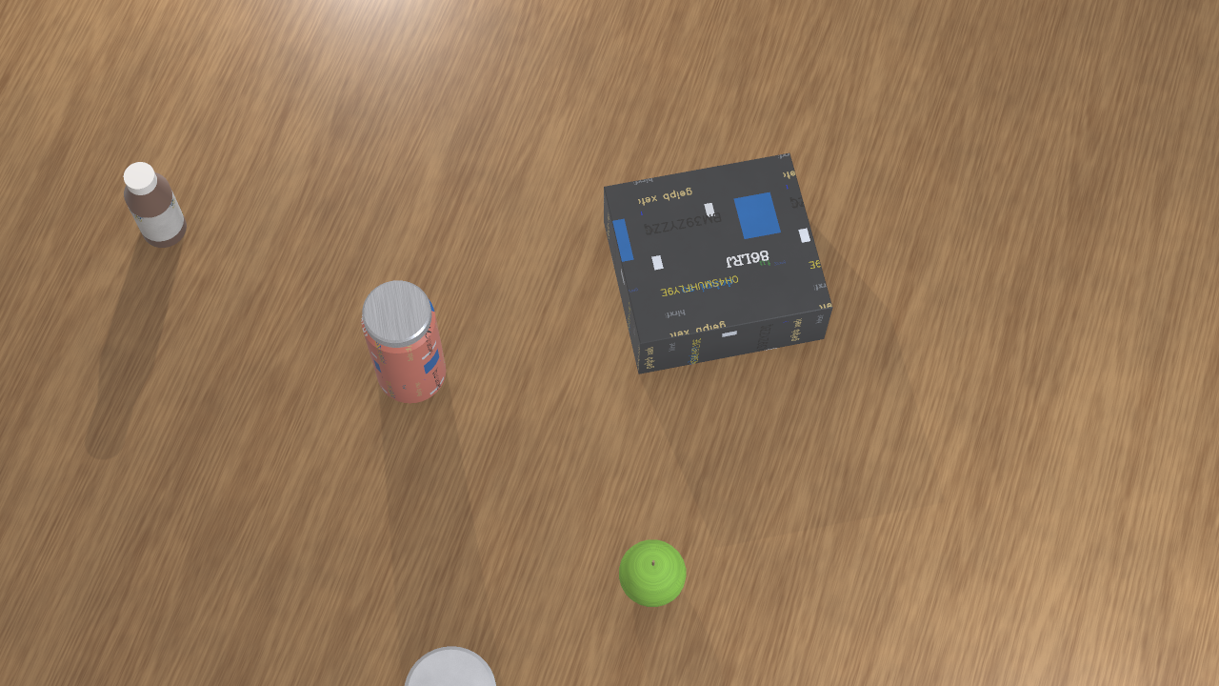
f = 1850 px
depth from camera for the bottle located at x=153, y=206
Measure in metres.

1.83 metres

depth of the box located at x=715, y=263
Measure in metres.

1.81 metres

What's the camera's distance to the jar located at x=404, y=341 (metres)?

1.70 metres

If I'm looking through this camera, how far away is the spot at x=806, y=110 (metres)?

1.97 metres

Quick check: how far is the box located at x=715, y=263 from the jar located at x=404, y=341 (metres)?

0.32 metres

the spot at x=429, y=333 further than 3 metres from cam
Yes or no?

no

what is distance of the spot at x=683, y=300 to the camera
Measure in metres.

1.80 metres

